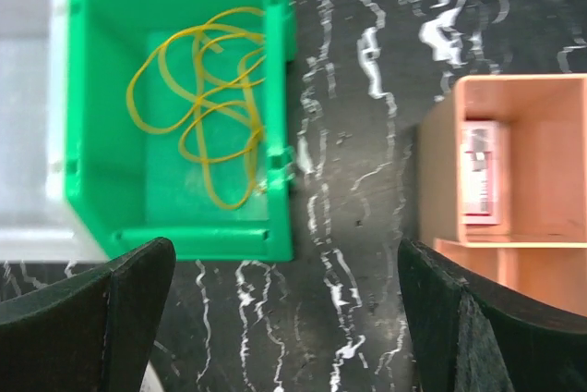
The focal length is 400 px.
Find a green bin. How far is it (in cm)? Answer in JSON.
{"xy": [138, 200], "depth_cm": 27.8}
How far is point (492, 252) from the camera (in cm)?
21.7
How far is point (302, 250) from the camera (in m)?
0.286
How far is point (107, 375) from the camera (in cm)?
9.7
